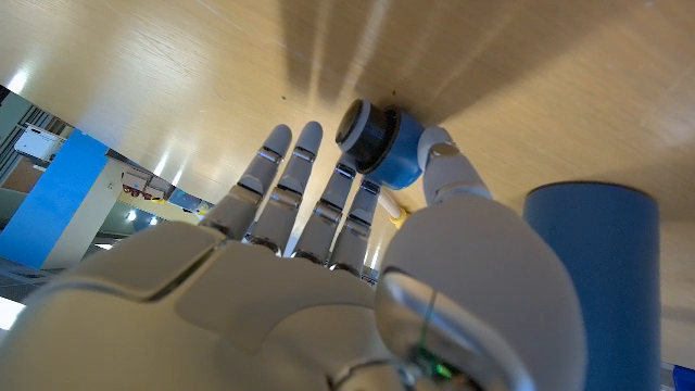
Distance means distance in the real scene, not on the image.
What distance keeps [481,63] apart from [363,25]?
0.055 metres

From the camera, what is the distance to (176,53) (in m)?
0.182

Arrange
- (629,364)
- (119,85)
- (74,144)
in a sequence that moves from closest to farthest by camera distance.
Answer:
(629,364) → (119,85) → (74,144)

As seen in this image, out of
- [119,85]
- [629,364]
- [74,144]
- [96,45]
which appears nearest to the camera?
[629,364]

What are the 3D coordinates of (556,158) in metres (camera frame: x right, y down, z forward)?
(0.120, -0.023, 0.135)

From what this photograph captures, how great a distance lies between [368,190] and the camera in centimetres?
14.4

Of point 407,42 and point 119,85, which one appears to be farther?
point 119,85

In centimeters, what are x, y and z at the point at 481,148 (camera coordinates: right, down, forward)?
(8.7, -3.1, 15.1)

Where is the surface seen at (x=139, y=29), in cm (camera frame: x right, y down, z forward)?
(-14.7, -11.4, 17.4)

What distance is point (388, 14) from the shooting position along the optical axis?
3.99 inches

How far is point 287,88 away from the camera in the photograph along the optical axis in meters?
0.170

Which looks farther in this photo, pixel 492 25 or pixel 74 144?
pixel 74 144

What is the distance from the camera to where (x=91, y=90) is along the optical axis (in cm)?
34.1

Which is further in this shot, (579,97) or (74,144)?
(74,144)

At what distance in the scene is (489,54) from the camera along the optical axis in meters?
0.101

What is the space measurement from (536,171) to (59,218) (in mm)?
6024

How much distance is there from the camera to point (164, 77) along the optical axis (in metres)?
0.224

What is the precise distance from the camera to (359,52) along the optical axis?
12.2cm

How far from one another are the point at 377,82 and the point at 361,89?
0.013 m

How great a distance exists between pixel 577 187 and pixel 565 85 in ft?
0.242

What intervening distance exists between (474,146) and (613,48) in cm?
7.1

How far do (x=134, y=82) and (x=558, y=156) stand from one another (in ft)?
1.241

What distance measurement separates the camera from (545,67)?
97 millimetres
